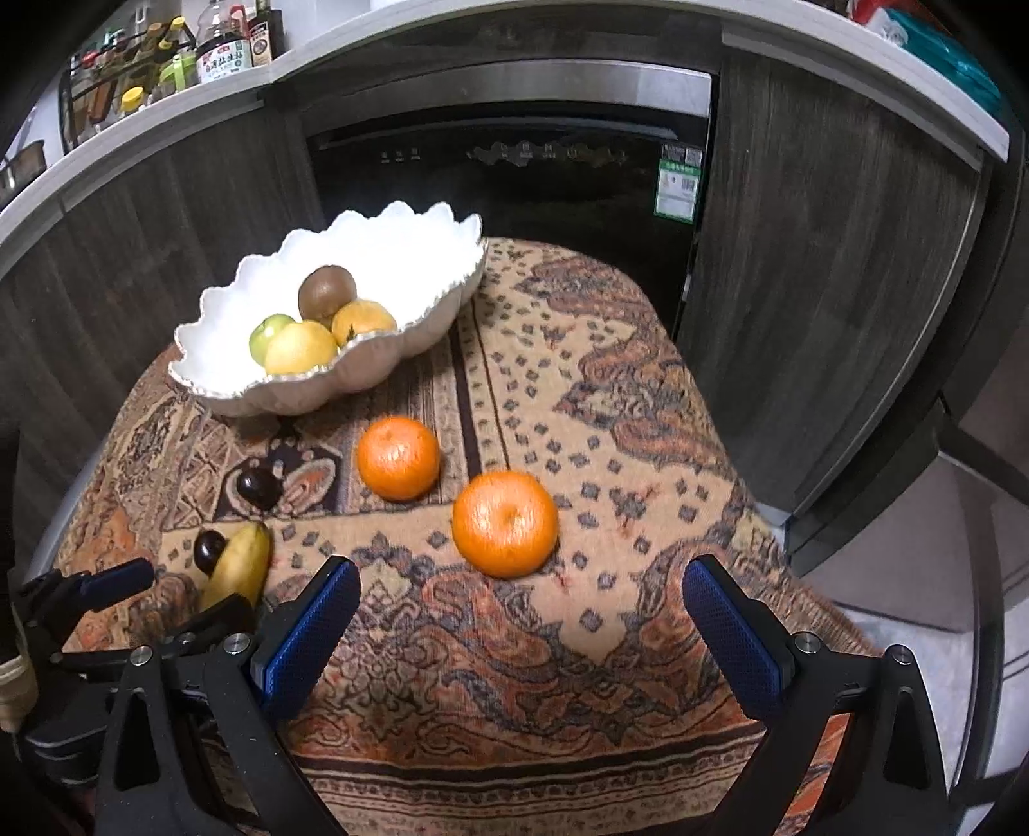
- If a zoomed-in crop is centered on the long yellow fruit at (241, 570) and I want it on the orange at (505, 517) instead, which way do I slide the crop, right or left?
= right
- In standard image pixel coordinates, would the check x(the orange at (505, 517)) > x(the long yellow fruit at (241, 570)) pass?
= yes
